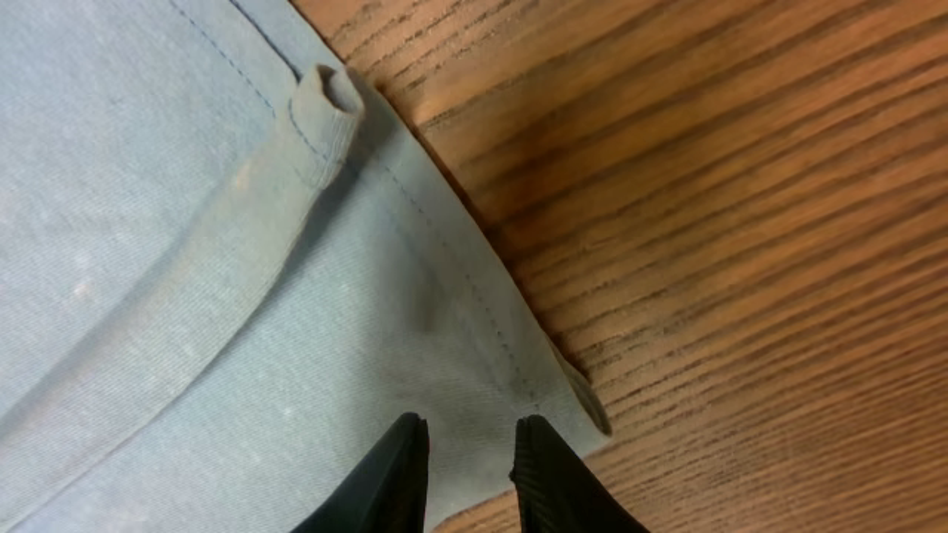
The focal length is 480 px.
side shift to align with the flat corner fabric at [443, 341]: left 0.007 m
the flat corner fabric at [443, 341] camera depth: 0.122 m
